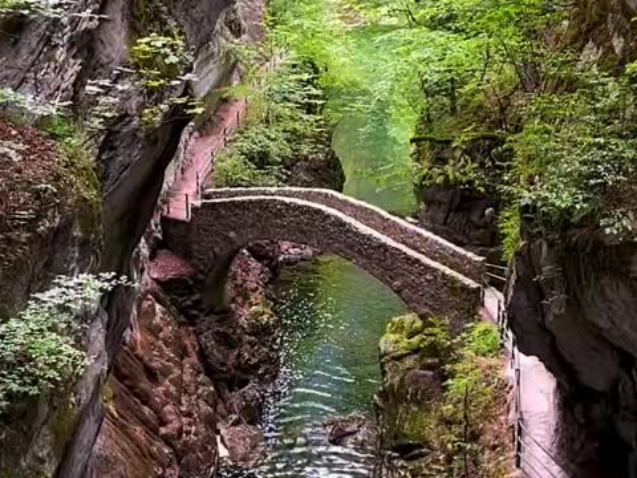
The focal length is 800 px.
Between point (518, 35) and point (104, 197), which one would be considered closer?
point (104, 197)

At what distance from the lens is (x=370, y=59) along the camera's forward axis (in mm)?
22834

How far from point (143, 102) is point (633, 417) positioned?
687 cm

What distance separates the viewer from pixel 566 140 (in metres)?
7.85

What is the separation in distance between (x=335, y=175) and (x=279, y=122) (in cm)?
507

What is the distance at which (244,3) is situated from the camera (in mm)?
25300

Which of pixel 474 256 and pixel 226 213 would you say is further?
pixel 226 213

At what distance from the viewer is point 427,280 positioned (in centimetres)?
1524

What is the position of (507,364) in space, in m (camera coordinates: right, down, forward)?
(3.10, 2.05, 13.23)

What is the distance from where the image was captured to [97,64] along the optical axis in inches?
362

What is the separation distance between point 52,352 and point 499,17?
34.9 ft

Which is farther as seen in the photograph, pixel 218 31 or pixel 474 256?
pixel 218 31

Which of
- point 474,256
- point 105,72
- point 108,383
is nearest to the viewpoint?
point 105,72

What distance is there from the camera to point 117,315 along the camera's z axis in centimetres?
1049

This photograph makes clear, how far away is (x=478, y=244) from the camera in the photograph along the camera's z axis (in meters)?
20.0

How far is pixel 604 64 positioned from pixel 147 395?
9486mm

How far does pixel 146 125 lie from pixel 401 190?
25082 mm

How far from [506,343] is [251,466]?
5597 millimetres

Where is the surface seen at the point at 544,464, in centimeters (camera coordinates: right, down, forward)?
(296, 294, 1057)

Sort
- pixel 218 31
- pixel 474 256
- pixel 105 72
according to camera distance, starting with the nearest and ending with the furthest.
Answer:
pixel 105 72, pixel 474 256, pixel 218 31

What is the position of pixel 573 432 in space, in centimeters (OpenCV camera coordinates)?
(338, 255, 1070)

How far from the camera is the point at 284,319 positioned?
22.8m

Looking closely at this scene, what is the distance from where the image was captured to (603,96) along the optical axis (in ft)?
25.7
